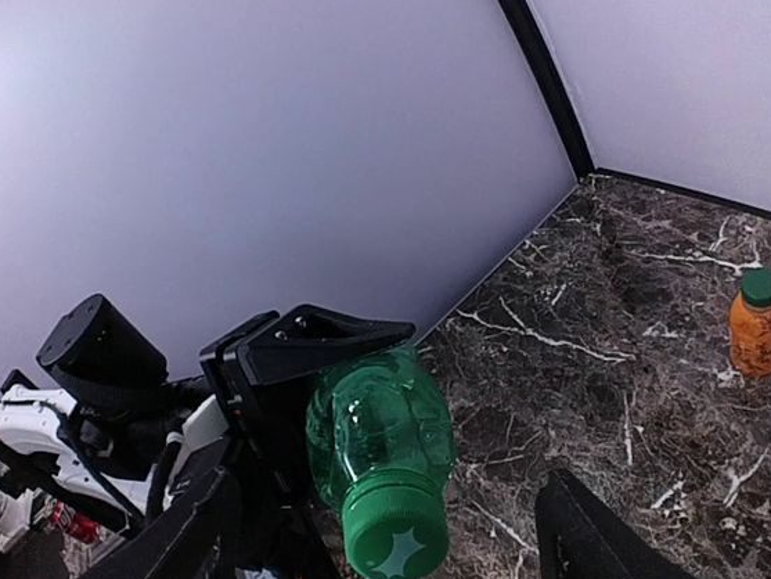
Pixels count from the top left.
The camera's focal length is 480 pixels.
(1) If you listed the objects in the order a Hebrew reader scans a line, which comes first, the orange bottle at (759, 323) or the green bottle at (378, 420)?
Solution: The orange bottle.
(2) Which way would a fan aimed from the orange bottle at (759, 323) at the cap at (393, 510) push the air, right or left as seen by the camera?
Solution: Left.
(3) Moving straight from the camera at a steady speed, which of the orange bottle at (759, 323) or the cap at (393, 510) would be reached later?
Solution: The orange bottle.
(4) If an editor dragged the two together until they overlapped, respecting occlusion by depth, which of the cap at (393, 510) or the orange bottle at (759, 323) would get covered?
Solution: The orange bottle.
